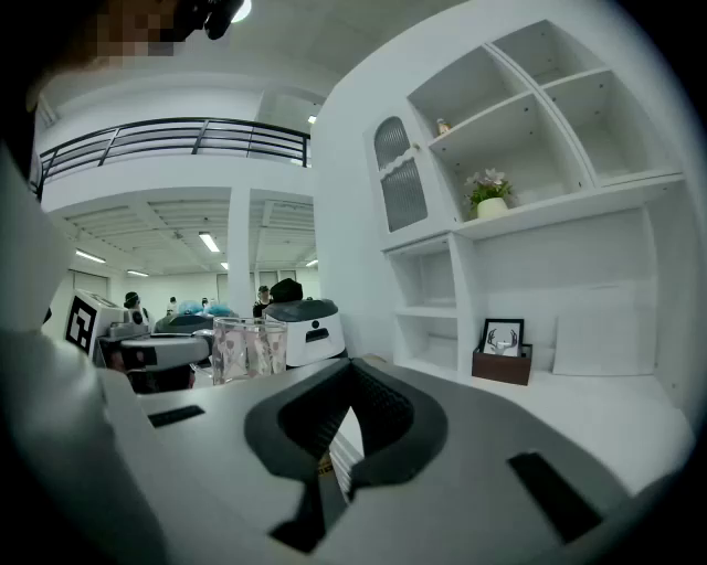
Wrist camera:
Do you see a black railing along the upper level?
Yes, there is one.
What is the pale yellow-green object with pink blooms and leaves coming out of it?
It is a small flowerpot holding a plant with pink flowers.
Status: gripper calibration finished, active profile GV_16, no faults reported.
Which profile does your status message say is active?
GV_16
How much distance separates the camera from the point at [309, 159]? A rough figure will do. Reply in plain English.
Roughly 2.2m from the viewpoint.
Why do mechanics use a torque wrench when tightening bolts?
It lets them tighten each bolt to a set torque, so it is neither too loose nor too tight.
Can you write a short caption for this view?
A fisheye view past a gripper shows a white shelving unit in a bright room with a railed balcony.
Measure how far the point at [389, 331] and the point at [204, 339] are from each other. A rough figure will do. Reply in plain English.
Somewhere around 1.0m.
